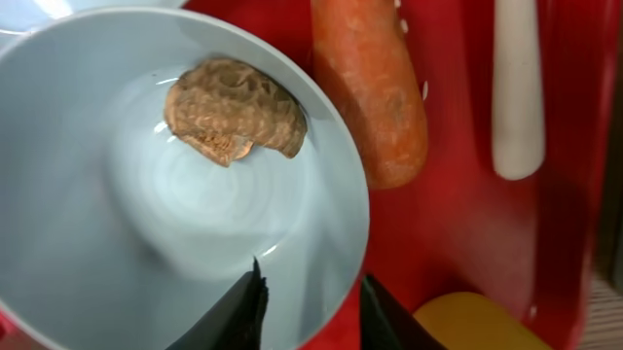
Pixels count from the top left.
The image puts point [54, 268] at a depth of 0.110 m.
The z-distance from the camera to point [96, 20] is 0.075 m.
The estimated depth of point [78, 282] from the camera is 0.115 m.
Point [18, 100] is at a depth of 0.086 m.
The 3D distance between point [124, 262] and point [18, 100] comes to 0.072 m.
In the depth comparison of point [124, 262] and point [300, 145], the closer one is point [300, 145].
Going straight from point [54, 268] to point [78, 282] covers 0.010 m.
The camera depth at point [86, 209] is 0.122 m.
